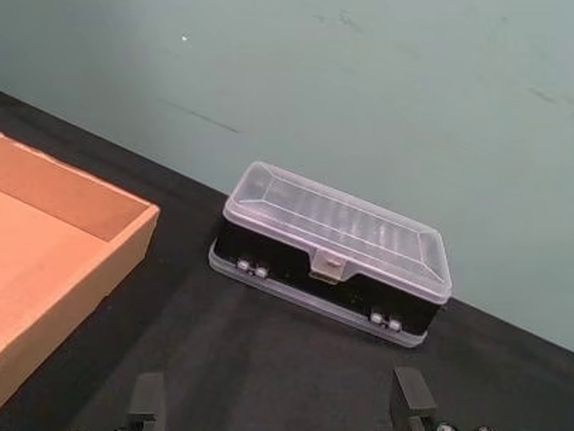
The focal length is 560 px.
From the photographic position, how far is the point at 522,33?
2.000 ft

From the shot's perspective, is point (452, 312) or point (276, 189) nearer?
point (276, 189)

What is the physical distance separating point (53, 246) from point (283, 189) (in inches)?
6.38

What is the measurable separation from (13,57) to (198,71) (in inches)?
11.69

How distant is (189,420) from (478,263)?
54.0 centimetres

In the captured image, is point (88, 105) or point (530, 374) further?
point (88, 105)

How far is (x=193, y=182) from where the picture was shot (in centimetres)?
46.7

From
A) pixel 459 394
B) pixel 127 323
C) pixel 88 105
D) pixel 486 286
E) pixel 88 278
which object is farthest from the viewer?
pixel 88 105

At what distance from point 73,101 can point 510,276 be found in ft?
2.089

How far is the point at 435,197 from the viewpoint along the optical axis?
704 millimetres

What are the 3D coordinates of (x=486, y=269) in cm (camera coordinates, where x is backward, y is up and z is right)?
(-72.4, -6.7, 24.8)

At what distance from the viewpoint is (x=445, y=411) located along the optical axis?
34.4 centimetres

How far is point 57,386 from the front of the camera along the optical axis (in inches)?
9.90

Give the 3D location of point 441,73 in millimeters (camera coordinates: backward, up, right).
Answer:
(-646, 161, 173)

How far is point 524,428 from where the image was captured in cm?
36.0

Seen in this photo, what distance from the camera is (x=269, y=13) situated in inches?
26.31

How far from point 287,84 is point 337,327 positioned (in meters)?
0.402

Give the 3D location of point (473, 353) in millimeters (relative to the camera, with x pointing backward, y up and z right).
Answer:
(-406, -96, 130)

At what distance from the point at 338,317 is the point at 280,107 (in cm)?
39.3

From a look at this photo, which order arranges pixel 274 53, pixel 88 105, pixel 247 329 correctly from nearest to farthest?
pixel 247 329 < pixel 274 53 < pixel 88 105

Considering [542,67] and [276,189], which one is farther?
[542,67]

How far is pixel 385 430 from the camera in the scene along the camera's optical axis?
0.310m

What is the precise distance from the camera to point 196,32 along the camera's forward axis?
699 millimetres
